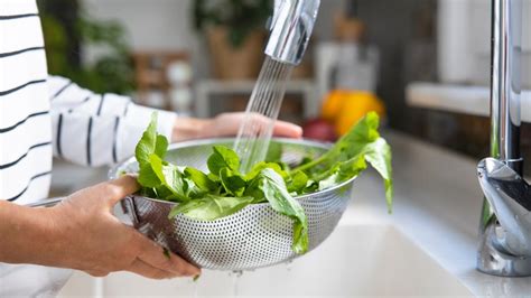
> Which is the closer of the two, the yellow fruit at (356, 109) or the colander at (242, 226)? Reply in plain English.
the colander
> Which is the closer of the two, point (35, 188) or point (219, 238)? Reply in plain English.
point (219, 238)
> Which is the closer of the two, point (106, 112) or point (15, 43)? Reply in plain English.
point (15, 43)
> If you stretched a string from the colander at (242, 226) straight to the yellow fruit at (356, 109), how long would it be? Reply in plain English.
~0.880m
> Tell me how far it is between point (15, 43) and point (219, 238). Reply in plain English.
Looks like 0.333m.
